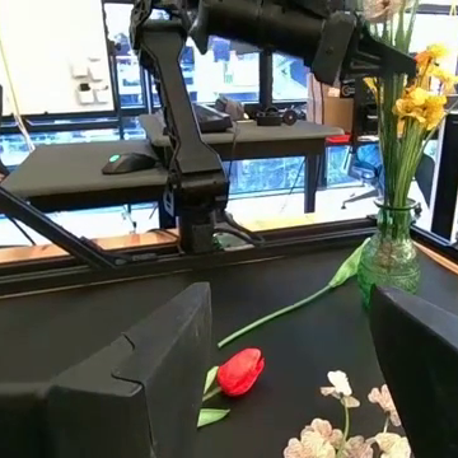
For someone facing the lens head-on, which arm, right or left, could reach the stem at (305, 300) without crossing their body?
left
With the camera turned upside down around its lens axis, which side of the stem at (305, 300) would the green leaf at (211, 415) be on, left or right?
right
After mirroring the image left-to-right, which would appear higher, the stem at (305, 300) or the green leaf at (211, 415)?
the stem
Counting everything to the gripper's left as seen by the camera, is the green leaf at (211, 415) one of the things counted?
yes
